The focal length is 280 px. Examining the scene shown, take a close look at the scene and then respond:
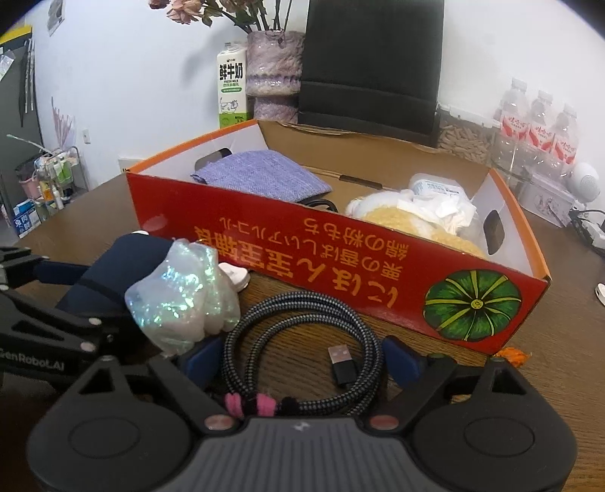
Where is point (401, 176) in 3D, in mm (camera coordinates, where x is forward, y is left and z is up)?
(328, -124, 124)

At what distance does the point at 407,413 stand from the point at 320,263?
0.399ft

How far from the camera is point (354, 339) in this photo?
170 mm

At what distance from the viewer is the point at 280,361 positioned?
0.518 feet

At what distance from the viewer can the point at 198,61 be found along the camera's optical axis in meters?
0.61

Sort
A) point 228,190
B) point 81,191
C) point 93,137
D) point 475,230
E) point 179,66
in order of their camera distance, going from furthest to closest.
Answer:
point 81,191, point 93,137, point 179,66, point 475,230, point 228,190

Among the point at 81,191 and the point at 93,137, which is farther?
the point at 81,191

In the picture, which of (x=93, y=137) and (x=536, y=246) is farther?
(x=93, y=137)

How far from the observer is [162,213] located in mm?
210

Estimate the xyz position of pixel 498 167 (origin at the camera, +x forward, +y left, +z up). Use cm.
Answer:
(36.2, -32.7, 17.8)

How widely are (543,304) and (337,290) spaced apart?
20.9cm

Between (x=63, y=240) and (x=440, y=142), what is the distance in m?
0.58

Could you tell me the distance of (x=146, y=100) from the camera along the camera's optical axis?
76.7 centimetres

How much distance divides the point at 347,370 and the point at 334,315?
0.124 ft

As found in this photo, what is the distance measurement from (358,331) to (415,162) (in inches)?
9.76

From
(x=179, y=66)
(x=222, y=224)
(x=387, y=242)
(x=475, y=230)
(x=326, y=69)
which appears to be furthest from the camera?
(x=179, y=66)

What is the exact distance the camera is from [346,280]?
0.563 feet

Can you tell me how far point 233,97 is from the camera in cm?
53.9

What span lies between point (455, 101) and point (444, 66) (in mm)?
78

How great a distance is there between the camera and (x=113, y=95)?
822 mm

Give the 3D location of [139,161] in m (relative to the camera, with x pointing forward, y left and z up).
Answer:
(0.962, 0.680, 0.468)

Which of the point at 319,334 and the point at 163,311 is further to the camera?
the point at 319,334

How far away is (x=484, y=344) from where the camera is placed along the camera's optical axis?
0.15 m
